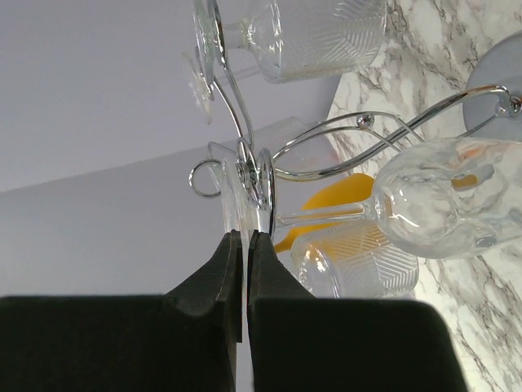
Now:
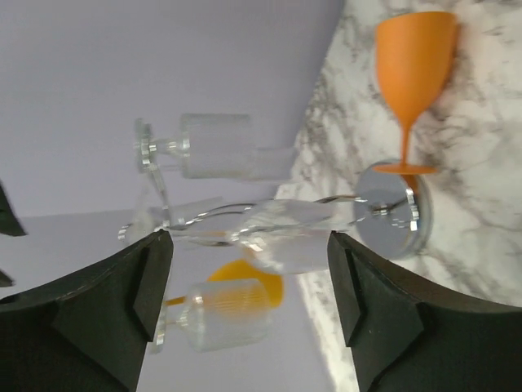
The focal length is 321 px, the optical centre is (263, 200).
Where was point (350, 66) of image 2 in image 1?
out of view
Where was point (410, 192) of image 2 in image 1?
out of view
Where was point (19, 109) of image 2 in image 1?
[15, 44]
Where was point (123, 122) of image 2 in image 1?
[143, 45]
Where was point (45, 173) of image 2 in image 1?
[67, 125]
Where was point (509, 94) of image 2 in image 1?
out of view
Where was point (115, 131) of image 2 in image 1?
[136, 60]
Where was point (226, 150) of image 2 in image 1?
[338, 25]
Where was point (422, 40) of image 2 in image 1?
out of view
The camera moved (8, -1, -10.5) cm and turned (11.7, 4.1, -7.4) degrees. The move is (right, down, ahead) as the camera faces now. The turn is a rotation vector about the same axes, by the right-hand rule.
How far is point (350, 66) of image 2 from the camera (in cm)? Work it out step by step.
Match in image 1: out of view, so can't triangulate
Depth by eye ≈ 54.7 cm
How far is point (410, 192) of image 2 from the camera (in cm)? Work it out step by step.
Match in image 1: out of view, so can't triangulate
Depth by eye ≈ 41.8 cm
